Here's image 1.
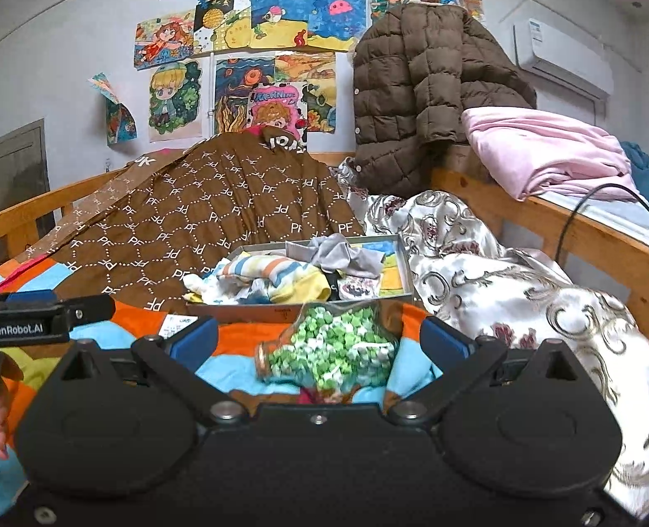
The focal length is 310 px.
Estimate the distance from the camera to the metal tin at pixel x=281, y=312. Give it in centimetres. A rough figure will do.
57

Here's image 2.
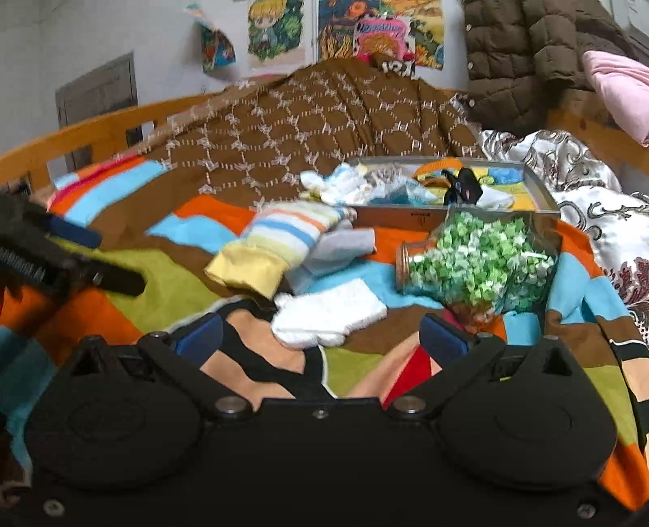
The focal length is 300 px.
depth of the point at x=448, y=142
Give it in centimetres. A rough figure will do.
59

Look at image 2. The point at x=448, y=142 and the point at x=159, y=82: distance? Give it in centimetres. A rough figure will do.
138

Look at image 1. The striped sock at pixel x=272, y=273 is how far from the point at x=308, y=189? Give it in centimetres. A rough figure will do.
57

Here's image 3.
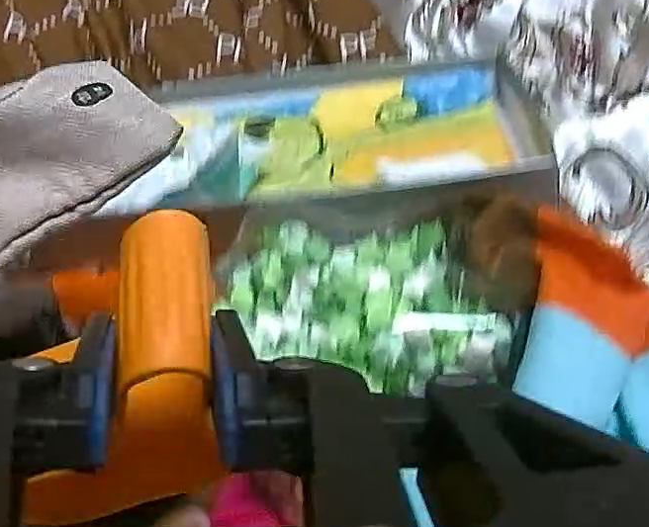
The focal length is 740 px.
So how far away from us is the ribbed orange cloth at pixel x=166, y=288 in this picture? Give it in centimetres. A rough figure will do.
14

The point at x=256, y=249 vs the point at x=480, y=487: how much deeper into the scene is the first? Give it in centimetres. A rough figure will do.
28

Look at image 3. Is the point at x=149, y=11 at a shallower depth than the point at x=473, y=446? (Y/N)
N.

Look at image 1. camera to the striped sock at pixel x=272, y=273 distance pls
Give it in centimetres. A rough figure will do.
59

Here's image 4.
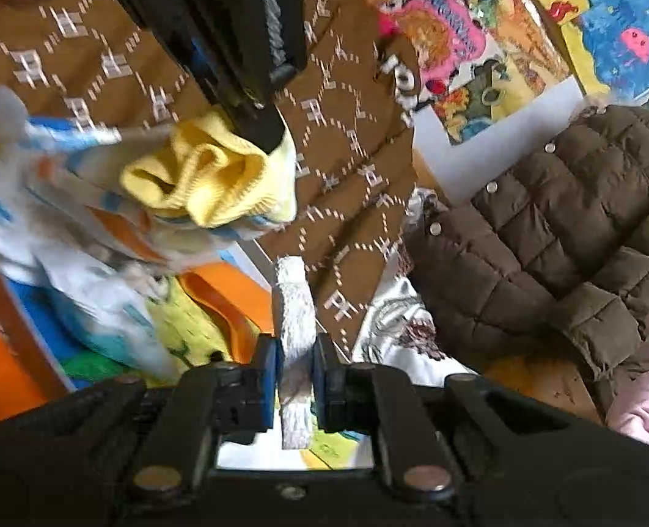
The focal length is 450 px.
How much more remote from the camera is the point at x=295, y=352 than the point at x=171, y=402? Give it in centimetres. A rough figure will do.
5

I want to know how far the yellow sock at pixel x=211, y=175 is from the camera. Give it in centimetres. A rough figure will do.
15

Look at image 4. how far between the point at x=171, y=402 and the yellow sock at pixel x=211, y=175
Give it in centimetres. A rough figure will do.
9

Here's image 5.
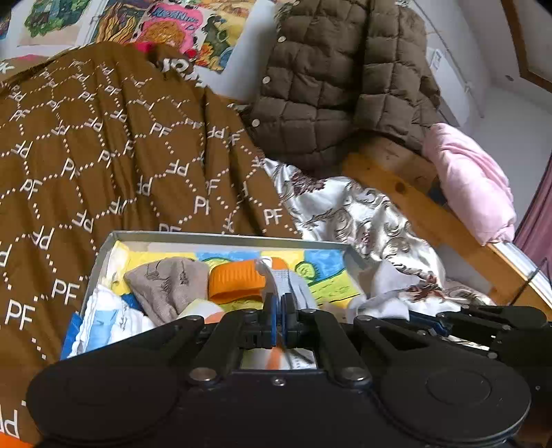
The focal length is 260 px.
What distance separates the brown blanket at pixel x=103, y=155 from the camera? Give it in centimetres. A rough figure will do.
30

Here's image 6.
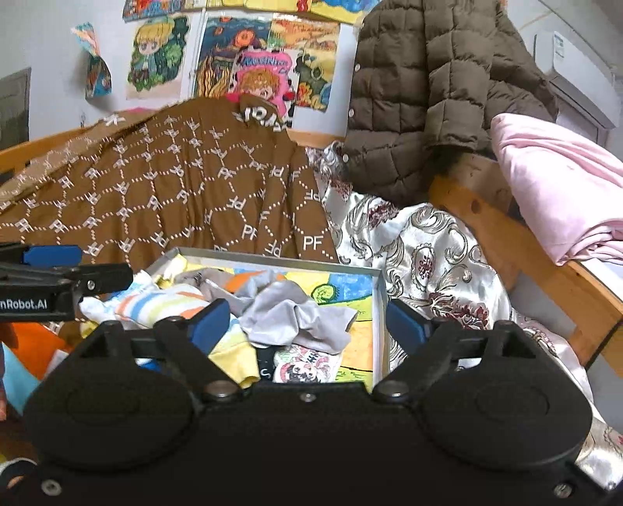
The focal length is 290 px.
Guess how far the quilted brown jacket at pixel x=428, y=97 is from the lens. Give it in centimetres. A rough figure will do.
73

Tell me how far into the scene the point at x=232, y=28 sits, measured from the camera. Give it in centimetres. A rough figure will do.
91

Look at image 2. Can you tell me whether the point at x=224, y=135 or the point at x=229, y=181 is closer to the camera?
point at x=229, y=181

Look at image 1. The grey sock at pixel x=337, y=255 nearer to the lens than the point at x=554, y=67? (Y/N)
Y.

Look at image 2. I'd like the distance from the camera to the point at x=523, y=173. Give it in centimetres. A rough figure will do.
47

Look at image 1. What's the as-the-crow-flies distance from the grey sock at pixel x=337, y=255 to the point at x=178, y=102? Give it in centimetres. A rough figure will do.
123

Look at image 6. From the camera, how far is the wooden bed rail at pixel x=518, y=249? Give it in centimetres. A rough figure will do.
48

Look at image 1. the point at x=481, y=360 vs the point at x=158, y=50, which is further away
point at x=158, y=50

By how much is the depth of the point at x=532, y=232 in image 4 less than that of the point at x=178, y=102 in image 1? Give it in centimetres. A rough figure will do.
46

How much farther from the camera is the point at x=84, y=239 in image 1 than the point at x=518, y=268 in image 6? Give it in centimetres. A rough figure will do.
19

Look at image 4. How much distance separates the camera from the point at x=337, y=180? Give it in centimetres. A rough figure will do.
59

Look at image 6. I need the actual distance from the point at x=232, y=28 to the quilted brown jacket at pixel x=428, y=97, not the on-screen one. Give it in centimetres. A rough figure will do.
85

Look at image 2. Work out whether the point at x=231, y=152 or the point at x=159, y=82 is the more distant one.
point at x=159, y=82

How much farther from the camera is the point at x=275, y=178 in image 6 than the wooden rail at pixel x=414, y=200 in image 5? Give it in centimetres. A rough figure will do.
29

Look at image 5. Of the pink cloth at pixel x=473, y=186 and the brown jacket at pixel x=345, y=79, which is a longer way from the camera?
brown jacket

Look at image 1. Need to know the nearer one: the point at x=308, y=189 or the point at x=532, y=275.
point at x=532, y=275

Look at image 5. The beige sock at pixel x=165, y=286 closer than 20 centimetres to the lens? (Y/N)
N.

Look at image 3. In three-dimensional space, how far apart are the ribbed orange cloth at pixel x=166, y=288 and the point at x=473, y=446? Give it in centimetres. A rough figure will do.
7

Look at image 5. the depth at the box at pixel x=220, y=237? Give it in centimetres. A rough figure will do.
34

